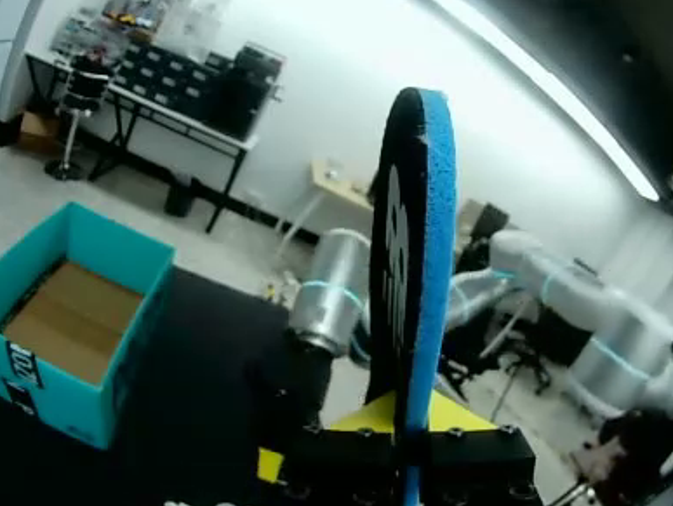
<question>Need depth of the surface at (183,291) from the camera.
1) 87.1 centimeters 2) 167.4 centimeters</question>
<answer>1</answer>
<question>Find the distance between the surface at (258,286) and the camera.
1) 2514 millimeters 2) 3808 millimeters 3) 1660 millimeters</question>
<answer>1</answer>
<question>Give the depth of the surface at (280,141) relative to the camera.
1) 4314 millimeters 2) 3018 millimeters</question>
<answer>2</answer>
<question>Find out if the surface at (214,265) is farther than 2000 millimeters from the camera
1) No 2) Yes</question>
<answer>2</answer>
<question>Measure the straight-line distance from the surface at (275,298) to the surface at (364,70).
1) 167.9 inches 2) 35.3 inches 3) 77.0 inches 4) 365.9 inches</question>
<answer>3</answer>
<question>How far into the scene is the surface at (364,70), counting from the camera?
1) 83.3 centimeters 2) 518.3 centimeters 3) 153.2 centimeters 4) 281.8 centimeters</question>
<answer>4</answer>
